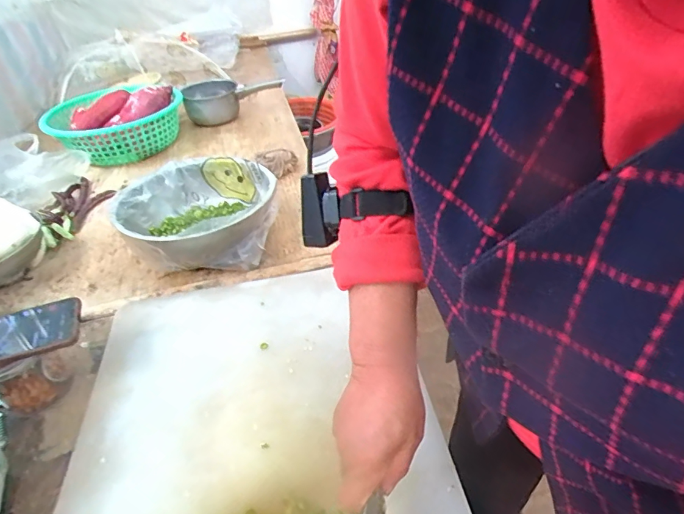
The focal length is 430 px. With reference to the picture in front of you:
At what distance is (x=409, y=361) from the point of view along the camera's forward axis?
356 mm

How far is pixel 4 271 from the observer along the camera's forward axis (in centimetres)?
72.0

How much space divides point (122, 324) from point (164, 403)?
0.545 ft

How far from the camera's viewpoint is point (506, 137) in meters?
0.207

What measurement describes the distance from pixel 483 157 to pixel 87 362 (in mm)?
584

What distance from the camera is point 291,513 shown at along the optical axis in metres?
0.417

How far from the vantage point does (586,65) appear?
0.173 meters

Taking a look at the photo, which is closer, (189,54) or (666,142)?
(666,142)

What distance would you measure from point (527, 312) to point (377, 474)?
20.0 cm

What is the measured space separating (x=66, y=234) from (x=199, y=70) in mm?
862

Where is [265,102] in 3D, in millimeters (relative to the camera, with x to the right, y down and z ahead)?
(-237, -476, 1342)

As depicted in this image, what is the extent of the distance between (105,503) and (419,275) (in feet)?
1.266

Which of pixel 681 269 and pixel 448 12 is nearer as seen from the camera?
pixel 681 269

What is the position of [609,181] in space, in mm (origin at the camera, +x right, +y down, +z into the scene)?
(94, -27, 153)

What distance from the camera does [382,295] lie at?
1.194ft

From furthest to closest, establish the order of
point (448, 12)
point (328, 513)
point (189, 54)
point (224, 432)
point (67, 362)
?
point (189, 54), point (67, 362), point (224, 432), point (328, 513), point (448, 12)

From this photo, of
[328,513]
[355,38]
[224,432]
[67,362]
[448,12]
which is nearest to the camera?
[448,12]

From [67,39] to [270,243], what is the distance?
108.1cm

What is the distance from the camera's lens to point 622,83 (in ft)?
0.497

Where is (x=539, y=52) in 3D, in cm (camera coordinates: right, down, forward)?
(8.3, -8.6, 18.3)

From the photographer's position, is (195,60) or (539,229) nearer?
(539,229)

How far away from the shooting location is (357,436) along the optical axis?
1.127 feet

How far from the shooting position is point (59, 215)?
910 mm
